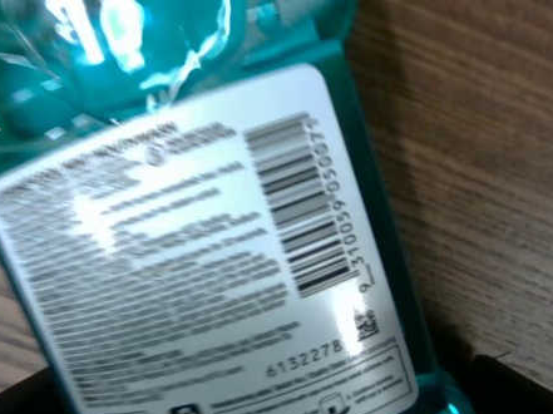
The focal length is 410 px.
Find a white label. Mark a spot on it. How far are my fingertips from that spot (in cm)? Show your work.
Where the fingertips would meet: pixel (279, 374), depth ≈ 9.5 cm
White label: pixel (182, 230), depth ≈ 5.8 cm
Ahead = object depth - fingertip depth = 5.8 - 9.5 = -3.7 cm
Right of the fingertips ≈ -1.4 cm
Down from the fingertips ≈ -3.4 cm
Distance = √(ahead² + right² + down²) = √((-3.7)² + (-1.4)² + (-3.4)²) = 5.2 cm
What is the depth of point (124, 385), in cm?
6.3
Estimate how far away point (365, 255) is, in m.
0.060
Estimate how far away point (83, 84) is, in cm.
5.6
